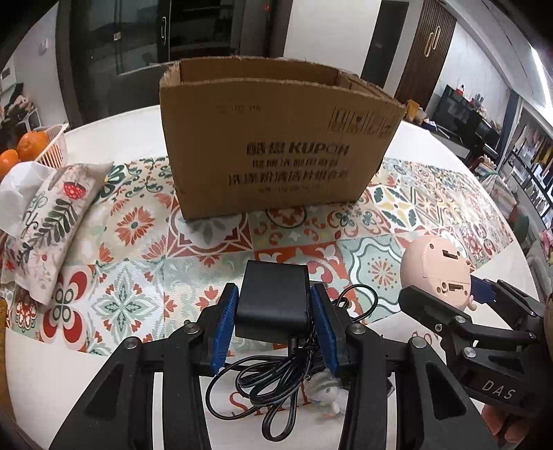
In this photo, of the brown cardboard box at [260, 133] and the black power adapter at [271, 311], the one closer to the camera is the black power adapter.
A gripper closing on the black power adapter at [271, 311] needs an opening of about 3.7 cm.
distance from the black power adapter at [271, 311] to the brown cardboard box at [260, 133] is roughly 13.2 cm
